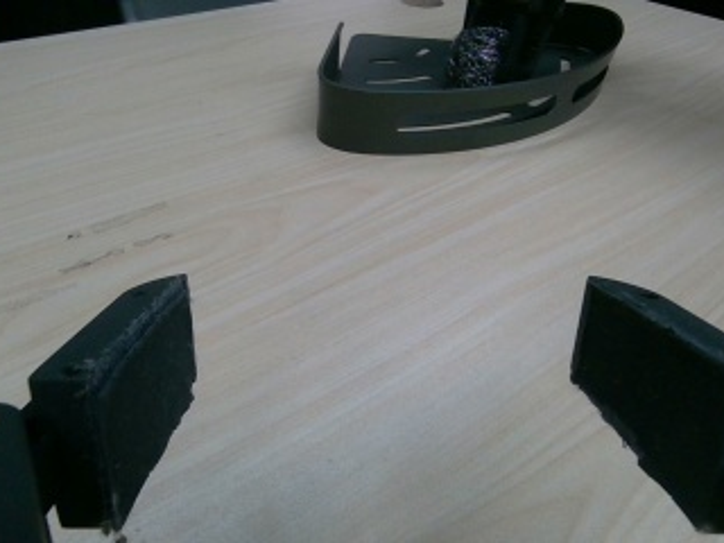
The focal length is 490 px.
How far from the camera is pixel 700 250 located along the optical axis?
0.257 metres

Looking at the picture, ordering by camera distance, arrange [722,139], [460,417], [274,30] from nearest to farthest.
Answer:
[460,417]
[722,139]
[274,30]

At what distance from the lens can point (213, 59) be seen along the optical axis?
405mm

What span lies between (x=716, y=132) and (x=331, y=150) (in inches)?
10.69

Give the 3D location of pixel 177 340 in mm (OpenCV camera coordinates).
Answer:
(-34, 13, 90)

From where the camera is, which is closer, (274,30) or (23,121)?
(23,121)

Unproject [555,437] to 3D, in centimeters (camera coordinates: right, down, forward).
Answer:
(6.9, 5.9, 17.7)

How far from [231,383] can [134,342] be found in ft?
0.381

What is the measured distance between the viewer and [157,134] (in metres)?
0.316

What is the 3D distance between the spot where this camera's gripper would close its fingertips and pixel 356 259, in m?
0.127

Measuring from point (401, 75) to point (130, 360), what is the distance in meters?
0.375

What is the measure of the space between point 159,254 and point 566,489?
198mm

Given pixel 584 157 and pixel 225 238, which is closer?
pixel 225 238

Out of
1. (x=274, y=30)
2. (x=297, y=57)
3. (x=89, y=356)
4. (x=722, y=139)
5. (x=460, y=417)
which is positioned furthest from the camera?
(x=274, y=30)

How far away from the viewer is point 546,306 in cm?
22.3

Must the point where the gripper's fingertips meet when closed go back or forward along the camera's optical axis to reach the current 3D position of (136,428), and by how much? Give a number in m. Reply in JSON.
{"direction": "back", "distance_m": 0.039}

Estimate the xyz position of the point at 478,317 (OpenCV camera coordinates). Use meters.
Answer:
(0.050, 0.020, 0.216)

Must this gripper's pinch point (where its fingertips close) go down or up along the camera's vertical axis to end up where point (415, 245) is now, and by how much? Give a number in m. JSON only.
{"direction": "up", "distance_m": 0.021}

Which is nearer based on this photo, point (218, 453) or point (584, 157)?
point (218, 453)

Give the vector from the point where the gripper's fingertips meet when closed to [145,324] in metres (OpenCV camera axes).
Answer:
(-0.040, 0.001, -0.034)

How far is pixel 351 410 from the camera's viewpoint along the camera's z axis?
0.180 metres

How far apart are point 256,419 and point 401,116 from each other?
0.199 m

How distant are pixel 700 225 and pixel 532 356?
5.79 inches

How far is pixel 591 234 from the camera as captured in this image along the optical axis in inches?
10.36

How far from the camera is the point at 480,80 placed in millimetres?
352

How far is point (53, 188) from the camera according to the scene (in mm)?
268

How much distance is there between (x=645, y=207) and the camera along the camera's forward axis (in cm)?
28.4
